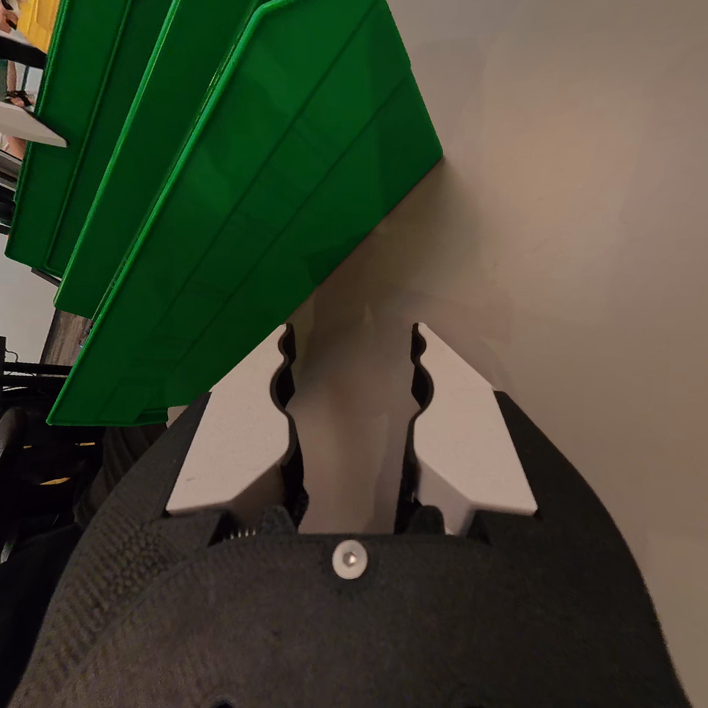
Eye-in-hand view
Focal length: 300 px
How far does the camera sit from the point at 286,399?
0.106m
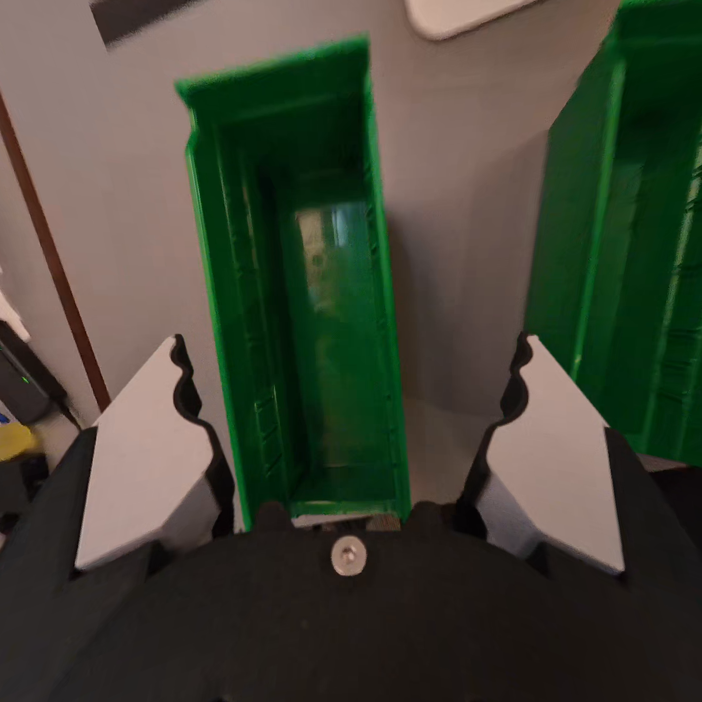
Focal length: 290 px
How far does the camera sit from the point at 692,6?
0.169m
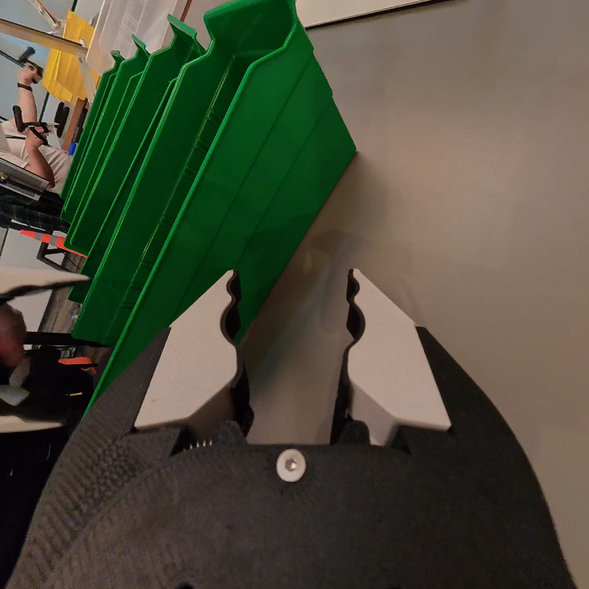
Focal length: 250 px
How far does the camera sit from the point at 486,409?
0.064m
